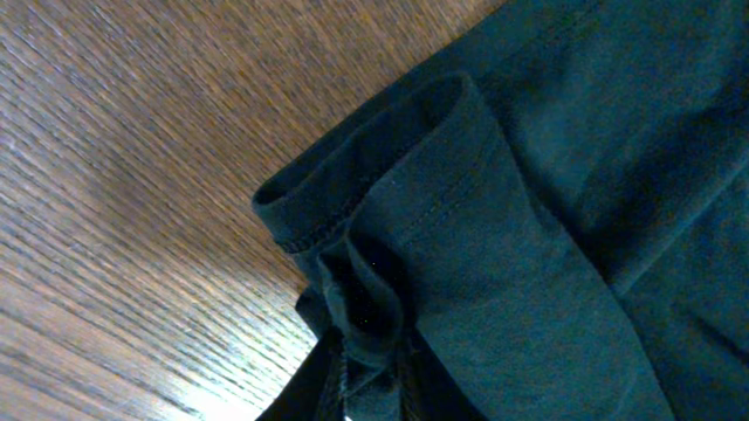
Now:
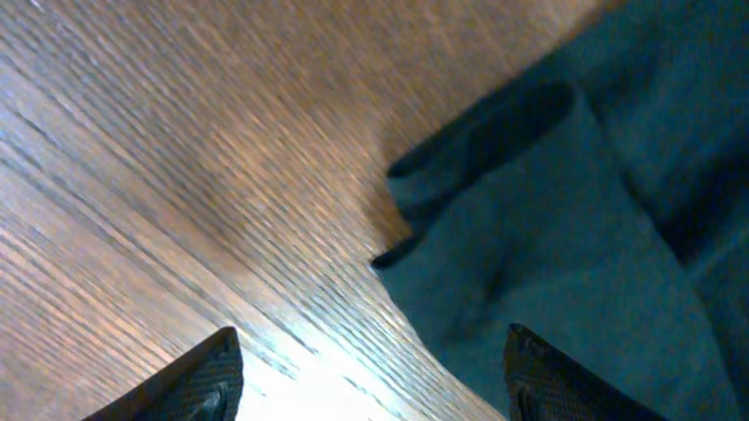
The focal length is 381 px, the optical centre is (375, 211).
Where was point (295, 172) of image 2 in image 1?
[137, 200]
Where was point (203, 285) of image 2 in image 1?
[24, 351]
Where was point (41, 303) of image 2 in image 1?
out of view
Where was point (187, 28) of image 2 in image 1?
out of view
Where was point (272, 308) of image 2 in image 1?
[127, 367]
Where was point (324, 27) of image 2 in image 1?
[155, 16]
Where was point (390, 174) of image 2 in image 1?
[261, 198]
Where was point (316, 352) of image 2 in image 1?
[194, 412]
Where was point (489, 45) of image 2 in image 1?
[375, 34]
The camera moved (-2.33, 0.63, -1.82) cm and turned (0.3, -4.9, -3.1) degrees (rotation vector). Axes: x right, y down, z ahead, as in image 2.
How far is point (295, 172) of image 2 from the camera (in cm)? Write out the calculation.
Same point in image 1: (137, 200)
Lens distortion: small
With the camera's turn undone = (137, 200) rotated by (-0.3, 4.9, 3.1) degrees = (181, 191)
Parallax in x = 181 - 295 = -114 px
Pixels from centre = 181 - 375 = -194 px
Depth = (focal length * move right - pixels from centre * move ahead) / parallax = (381 * (-2.33) - (-194) * (-1.82)) / (-114) = (-887.73 - 353.08) / (-114) = -1240.81 / (-114) = 10.9 cm
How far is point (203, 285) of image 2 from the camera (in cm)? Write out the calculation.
Same point in image 1: (24, 351)
Lens distortion: small
With the camera's turn undone = (24, 351) rotated by (-0.3, 4.9, 3.1) degrees = (73, 326)
Parallax in x = 73 - 203 = -130 px
Pixels from centre = 73 - 375 = -302 px
Depth = (focal length * move right - pixels from centre * move ahead) / parallax = (381 * (-2.33) - (-302) * (-1.82)) / (-130) = (-887.73 - 549.64) / (-130) = -1437.37 / (-130) = 11.1 cm
